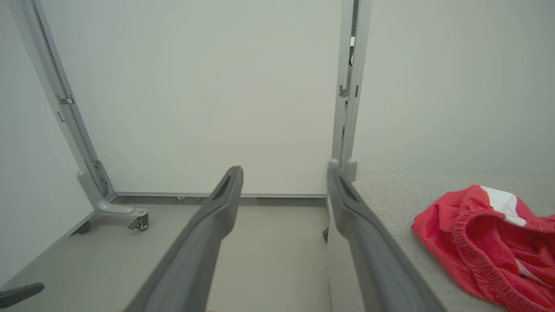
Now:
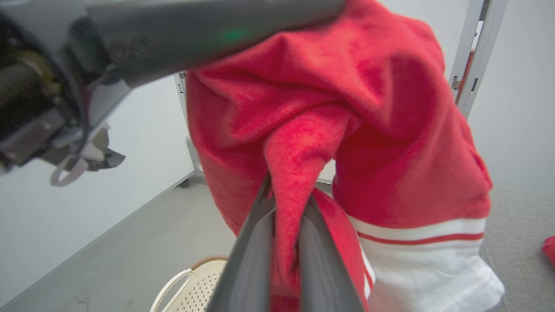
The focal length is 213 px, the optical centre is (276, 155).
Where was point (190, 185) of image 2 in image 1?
[92, 228]
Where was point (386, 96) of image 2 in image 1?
moved
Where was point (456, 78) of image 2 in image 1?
[341, 87]
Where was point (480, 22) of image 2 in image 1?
[352, 38]
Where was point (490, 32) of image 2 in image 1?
[361, 46]
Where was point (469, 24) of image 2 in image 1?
[344, 40]
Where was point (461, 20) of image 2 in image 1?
[337, 37]
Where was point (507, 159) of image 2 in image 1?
[392, 149]
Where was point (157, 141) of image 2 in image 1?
[36, 184]
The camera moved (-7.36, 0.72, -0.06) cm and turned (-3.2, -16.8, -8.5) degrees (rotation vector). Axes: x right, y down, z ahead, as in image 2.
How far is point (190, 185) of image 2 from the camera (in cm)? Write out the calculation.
In image 1: (92, 228)
Lens distortion: too large to triangulate
Depth by eye ≈ 103.0 cm
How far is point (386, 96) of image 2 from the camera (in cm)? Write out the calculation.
In image 1: it moved, so can't triangulate
Depth by eye ≈ 8.2 cm
